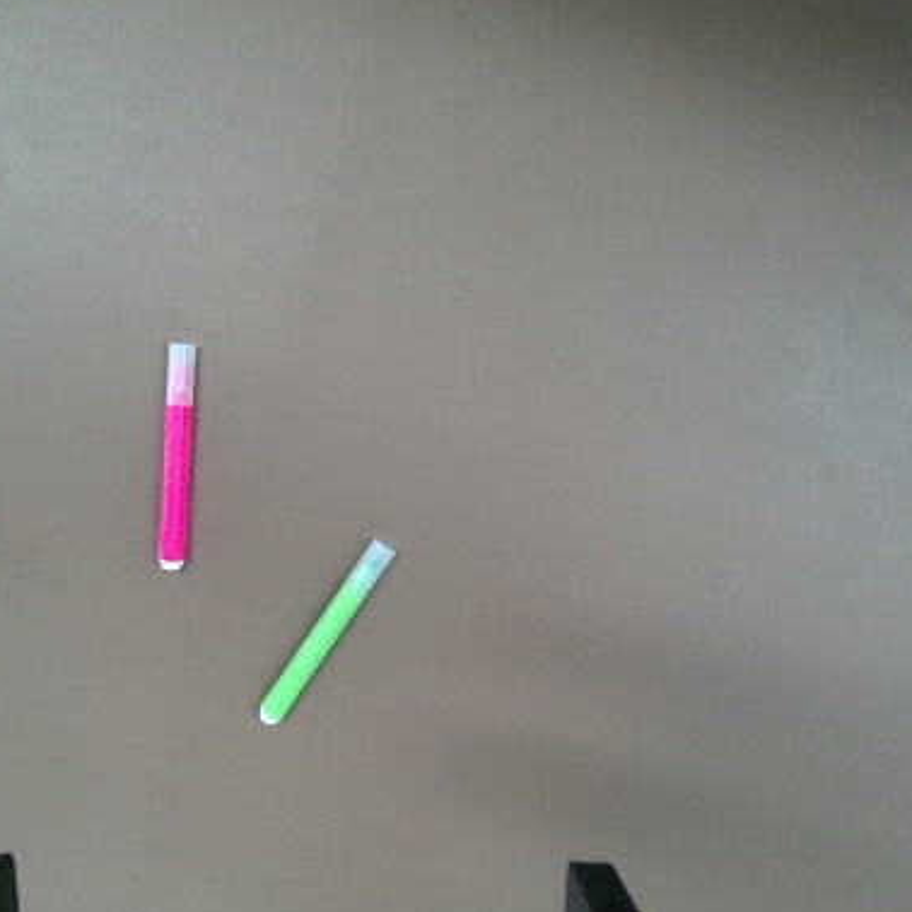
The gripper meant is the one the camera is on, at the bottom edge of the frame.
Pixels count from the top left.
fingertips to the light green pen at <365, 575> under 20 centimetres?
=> No
